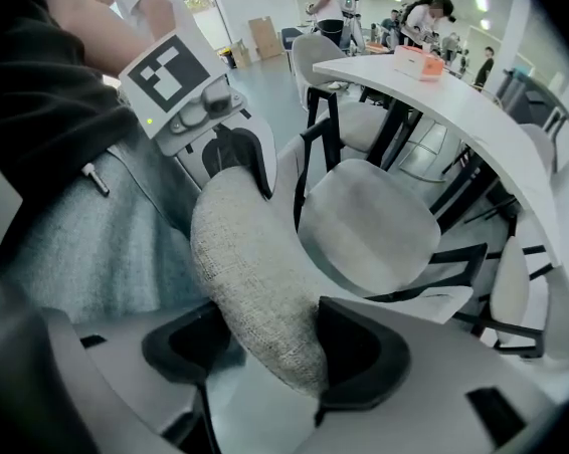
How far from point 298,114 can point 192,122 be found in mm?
1915

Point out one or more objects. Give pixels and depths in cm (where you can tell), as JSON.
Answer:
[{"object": "seat", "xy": [364, 224]}, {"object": "backrest", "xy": [248, 274], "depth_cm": 8.5}]

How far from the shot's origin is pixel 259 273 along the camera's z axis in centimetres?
9.0

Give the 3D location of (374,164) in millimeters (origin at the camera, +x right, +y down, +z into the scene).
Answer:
(360, -249, 532)

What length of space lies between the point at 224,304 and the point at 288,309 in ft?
0.117

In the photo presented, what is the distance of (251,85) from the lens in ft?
6.885

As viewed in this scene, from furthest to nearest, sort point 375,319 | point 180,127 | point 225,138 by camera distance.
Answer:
point 225,138 > point 180,127 > point 375,319

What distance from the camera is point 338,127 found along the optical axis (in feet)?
1.710

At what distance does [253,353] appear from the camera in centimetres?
6.6

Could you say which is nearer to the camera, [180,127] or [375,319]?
[375,319]

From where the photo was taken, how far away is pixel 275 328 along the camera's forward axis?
69 mm

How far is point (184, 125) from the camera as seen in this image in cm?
10.6

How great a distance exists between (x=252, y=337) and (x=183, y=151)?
6.73 inches

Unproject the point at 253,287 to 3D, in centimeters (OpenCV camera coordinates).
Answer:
(-1.7, 3.4, 8.0)

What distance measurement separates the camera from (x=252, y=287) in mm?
80

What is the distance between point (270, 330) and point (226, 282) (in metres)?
0.035

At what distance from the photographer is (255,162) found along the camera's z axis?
174 millimetres

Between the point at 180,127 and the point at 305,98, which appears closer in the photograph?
the point at 180,127
